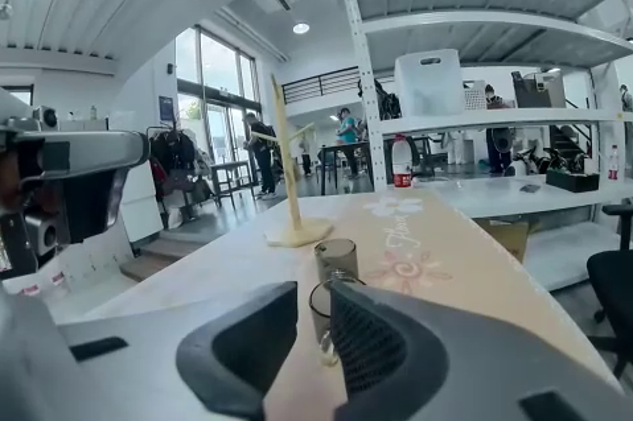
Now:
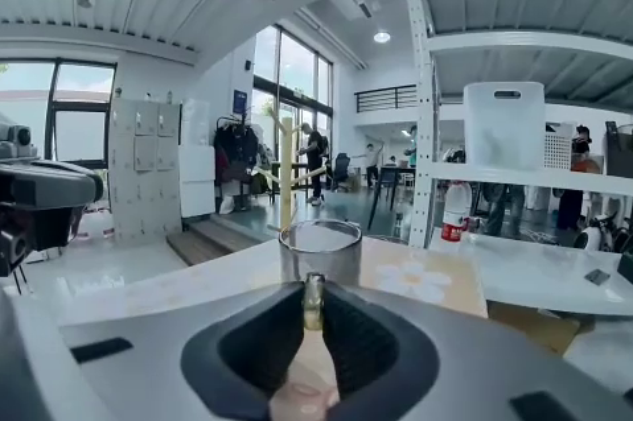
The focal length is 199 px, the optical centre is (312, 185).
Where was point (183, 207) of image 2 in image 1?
[128, 232]
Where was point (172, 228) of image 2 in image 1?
[123, 257]
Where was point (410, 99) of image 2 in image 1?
[333, 85]
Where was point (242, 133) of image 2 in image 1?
[176, 140]
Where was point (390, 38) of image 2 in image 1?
[309, 29]
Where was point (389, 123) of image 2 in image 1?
[317, 110]
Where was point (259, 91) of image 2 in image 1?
[184, 95]
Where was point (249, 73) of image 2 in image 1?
[171, 77]
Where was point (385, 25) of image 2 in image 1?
[302, 17]
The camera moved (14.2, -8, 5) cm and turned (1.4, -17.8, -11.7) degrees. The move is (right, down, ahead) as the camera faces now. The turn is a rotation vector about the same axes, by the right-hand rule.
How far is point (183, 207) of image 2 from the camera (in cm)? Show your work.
Match in image 1: (128, 232)
Lens distortion: too large to triangulate
Depth by eye ≈ 249.9 cm
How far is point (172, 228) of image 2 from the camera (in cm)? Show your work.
Match in image 1: (123, 257)
Lens distortion: too large to triangulate
Depth by eye ≈ 240.6 cm
